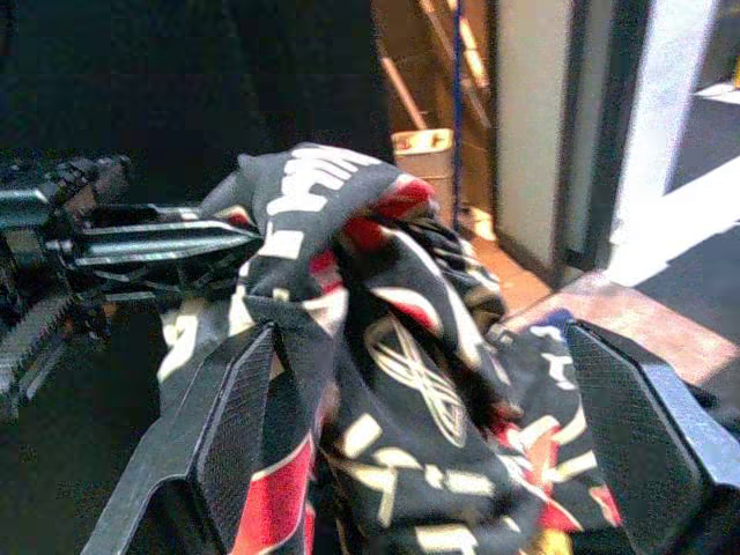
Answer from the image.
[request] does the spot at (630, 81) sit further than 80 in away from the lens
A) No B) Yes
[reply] A
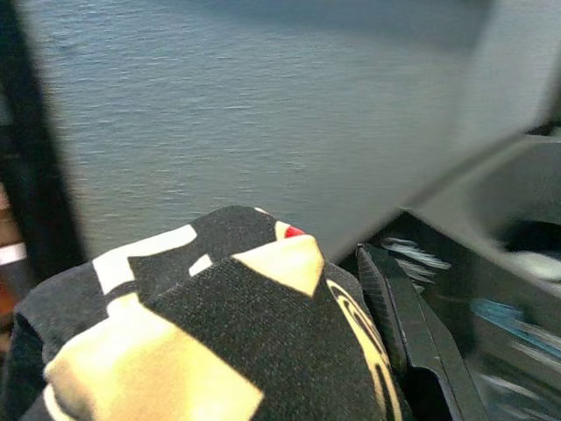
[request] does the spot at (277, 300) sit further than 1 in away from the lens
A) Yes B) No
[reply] A
